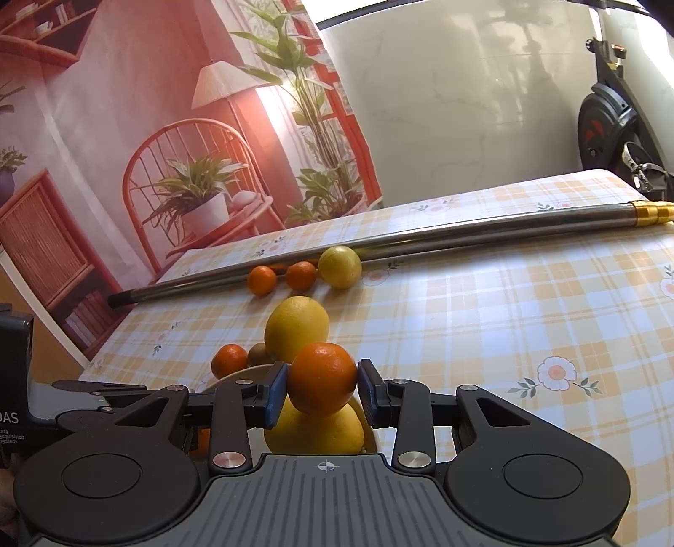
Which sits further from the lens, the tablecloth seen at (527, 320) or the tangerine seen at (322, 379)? tablecloth
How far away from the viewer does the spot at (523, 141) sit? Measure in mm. 1046
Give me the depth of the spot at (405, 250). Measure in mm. 339
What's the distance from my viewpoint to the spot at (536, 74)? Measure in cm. 83.2
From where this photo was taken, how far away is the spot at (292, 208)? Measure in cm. 101.8
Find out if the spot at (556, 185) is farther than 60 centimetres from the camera no
